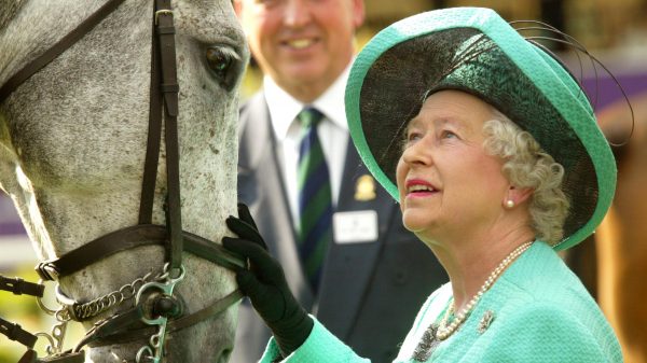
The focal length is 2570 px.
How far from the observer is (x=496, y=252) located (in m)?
6.13

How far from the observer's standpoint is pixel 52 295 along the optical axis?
13500 mm

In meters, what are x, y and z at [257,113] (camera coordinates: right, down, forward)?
(-0.26, -0.26, 9.95)

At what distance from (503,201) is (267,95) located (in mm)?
3978

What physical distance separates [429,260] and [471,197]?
307cm

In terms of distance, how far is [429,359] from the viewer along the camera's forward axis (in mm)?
6074

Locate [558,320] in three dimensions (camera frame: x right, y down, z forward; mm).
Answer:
(507, 301, 5551)

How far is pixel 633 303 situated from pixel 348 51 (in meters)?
1.48

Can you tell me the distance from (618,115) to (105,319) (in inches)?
166

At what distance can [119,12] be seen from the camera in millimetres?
6375

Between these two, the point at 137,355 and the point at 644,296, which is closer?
the point at 137,355

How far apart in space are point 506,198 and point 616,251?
4.05 m

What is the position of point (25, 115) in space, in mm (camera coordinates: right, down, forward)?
(-728, -161, 6270)

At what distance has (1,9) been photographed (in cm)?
636

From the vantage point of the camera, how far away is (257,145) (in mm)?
9766

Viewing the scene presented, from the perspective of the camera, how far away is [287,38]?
32.7ft

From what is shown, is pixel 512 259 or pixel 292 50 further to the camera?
pixel 292 50

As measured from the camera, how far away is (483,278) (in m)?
6.16

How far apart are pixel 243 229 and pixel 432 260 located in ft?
8.67

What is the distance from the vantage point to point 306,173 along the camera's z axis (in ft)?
31.3
